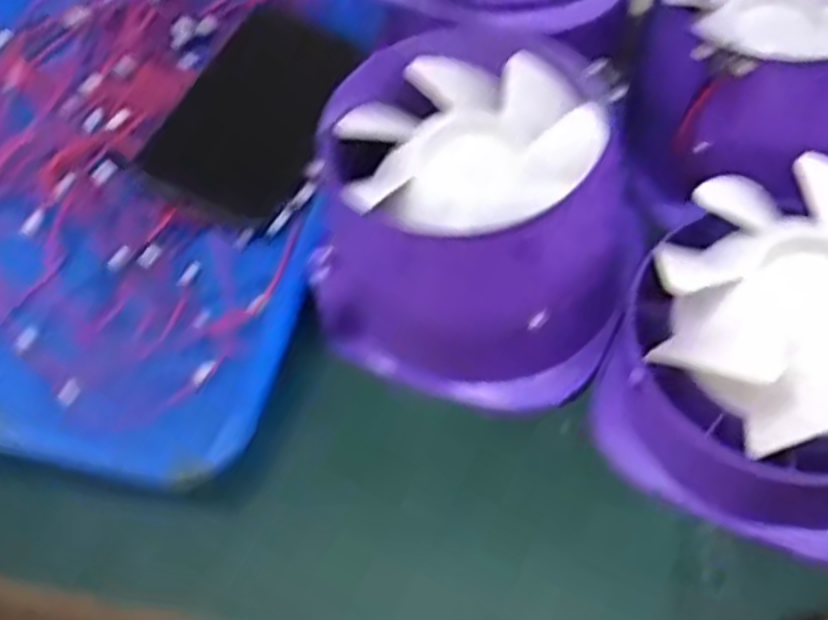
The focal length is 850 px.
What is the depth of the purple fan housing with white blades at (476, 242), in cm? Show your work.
Endpoints: (476, 28), (476, 407)
Physical span ≈ 16.2 cm
Apparent span = 407 - 28 = 379 px
Depth = focal length · physical span / apparent span = 850 · 16.2 / 379 = 36.3 cm
